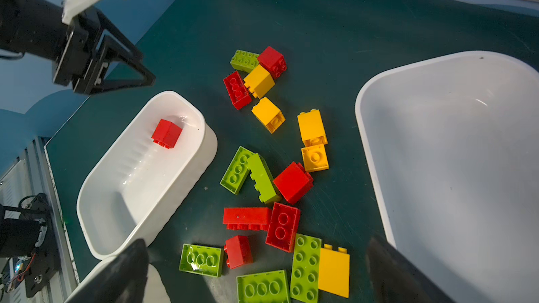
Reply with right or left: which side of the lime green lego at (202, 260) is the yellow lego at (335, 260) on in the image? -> right
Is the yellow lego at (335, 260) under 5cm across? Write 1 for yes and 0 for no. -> 1
